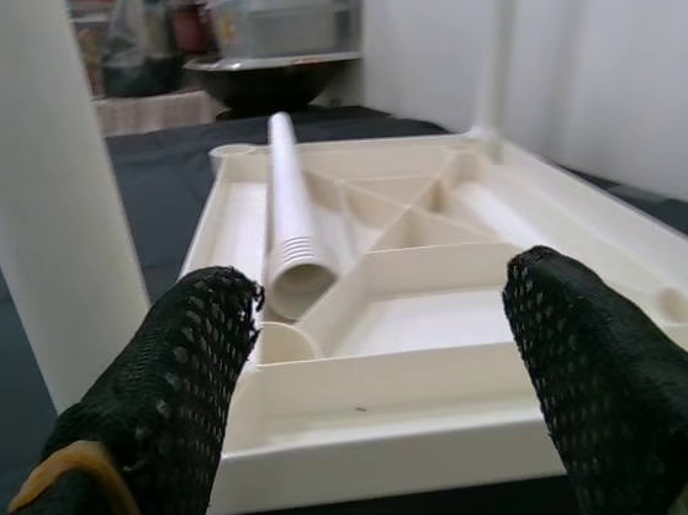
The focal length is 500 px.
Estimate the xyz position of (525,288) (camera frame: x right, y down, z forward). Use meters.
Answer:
(0.034, 0.006, 0.093)

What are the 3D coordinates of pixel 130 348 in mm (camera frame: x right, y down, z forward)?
(-30, 13, 70)

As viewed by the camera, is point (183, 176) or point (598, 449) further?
point (183, 176)

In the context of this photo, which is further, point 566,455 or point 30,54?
point 30,54

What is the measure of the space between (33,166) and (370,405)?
145mm

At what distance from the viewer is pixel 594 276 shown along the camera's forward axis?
0.272 ft

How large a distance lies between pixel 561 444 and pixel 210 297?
2.45 inches

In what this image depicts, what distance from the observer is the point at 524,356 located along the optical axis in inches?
3.68

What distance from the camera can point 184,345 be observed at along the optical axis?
0.07 m

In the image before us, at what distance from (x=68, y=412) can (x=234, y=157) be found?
1.694 ft

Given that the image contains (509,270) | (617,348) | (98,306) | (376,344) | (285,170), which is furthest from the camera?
(285,170)

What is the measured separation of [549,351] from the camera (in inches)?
3.25

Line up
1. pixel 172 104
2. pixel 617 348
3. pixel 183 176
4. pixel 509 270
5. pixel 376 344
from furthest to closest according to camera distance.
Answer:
pixel 172 104, pixel 183 176, pixel 376 344, pixel 509 270, pixel 617 348

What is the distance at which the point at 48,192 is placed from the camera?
125mm

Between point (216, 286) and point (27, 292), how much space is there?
3.10 inches

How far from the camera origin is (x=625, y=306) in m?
0.07

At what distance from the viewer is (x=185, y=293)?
8.3cm

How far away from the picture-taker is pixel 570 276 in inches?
3.22

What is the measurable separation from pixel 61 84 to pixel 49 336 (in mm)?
71

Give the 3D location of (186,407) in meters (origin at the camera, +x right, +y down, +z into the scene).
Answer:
(-0.021, 0.020, 0.067)

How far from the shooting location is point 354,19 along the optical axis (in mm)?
1057
